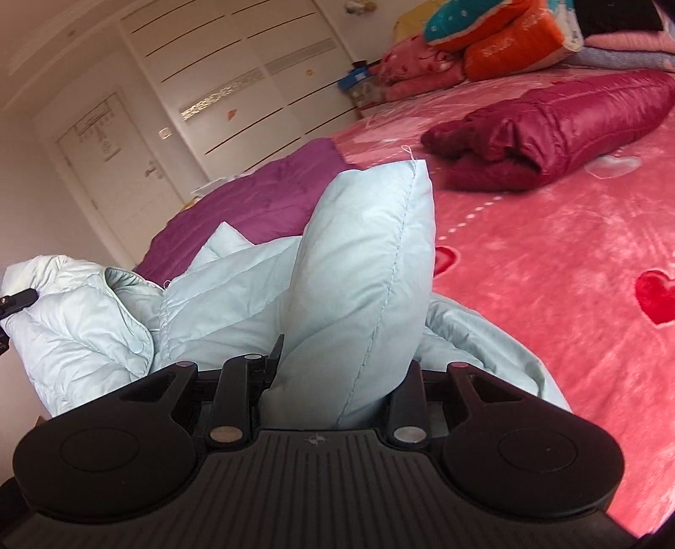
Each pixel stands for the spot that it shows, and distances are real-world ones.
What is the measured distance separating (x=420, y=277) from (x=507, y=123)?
29.5cm

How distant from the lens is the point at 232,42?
178.4cm

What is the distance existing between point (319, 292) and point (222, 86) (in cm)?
242.6

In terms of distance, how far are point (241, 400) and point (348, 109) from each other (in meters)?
2.602

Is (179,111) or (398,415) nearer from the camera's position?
(398,415)

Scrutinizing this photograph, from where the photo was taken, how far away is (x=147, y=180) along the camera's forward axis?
217.3 centimetres

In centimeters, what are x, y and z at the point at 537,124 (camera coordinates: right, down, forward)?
(21.8, -16.6, 25.1)

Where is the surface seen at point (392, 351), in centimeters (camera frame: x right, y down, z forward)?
(1.6, 1.9, 8.1)

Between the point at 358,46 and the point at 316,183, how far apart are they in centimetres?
225.9

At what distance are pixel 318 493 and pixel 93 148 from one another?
9.789ft

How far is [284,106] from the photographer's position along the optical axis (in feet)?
6.846

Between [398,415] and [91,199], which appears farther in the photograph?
[91,199]

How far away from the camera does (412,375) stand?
0.086 m

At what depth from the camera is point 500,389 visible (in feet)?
0.237

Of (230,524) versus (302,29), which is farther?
(302,29)

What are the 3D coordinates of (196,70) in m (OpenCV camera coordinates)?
(-1.003, -1.545, 1.774)

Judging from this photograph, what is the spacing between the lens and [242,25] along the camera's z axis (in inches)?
69.15

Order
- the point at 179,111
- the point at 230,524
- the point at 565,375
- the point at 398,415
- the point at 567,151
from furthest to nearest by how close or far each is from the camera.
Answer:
1. the point at 179,111
2. the point at 567,151
3. the point at 565,375
4. the point at 398,415
5. the point at 230,524

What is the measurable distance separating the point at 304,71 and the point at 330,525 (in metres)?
2.617

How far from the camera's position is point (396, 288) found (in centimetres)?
8.3

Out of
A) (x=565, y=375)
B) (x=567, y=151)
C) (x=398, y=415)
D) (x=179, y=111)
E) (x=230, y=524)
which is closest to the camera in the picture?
(x=230, y=524)

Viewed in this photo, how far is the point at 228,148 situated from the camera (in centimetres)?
204.4

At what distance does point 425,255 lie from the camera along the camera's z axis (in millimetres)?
88
